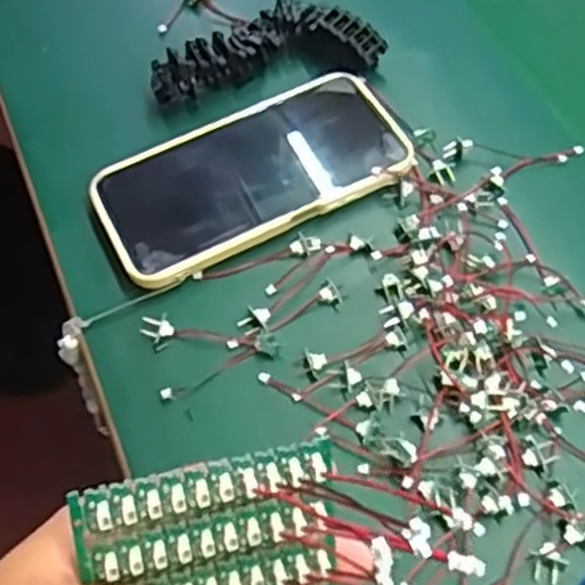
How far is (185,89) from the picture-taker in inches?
18.73

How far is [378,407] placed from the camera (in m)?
0.391

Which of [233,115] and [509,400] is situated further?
[233,115]

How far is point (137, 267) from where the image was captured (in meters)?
0.415

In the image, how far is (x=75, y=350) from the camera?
42.4 cm

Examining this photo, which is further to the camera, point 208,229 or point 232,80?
point 232,80

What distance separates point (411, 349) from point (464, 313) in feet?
0.105

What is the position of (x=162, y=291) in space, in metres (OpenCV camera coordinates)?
(-0.067, 0.000, 0.419)

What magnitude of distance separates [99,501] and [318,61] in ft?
1.065

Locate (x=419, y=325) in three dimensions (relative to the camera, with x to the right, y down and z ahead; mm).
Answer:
(63, 16, 411)

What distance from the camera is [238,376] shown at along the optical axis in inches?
15.90

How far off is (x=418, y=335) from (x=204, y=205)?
131 millimetres

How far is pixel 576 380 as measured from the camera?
0.389 metres

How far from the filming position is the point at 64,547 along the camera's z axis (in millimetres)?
257

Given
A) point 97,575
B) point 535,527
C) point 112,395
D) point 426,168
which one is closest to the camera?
point 97,575

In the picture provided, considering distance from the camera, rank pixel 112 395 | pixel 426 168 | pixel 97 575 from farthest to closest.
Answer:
pixel 426 168 > pixel 112 395 > pixel 97 575

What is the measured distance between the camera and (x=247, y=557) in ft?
0.877

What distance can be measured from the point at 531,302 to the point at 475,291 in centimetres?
2.7

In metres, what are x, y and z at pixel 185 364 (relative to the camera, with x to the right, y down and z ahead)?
(-0.053, 0.036, 0.406)

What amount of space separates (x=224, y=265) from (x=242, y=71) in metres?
0.134

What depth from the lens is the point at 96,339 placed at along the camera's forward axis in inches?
16.31

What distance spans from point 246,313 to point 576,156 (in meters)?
0.212

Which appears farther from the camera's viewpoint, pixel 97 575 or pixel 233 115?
pixel 233 115
